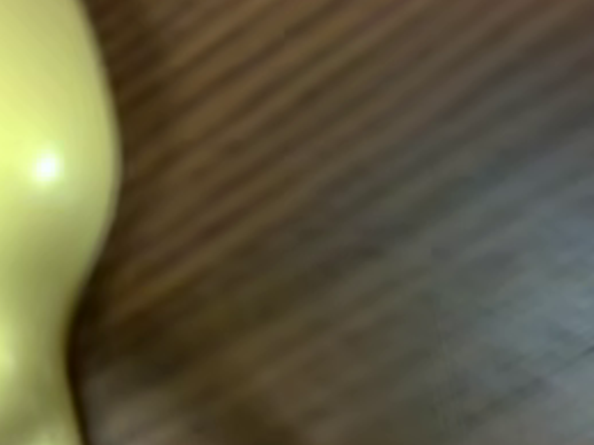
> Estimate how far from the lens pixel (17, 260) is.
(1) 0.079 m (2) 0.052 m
1
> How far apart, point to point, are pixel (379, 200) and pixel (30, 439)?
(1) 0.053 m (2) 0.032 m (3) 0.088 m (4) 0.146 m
1
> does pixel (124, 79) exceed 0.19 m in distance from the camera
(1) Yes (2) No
2
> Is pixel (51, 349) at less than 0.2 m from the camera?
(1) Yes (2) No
1
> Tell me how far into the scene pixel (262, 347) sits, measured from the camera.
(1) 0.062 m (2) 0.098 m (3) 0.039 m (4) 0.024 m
2
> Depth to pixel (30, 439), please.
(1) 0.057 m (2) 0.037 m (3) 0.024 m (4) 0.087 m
4
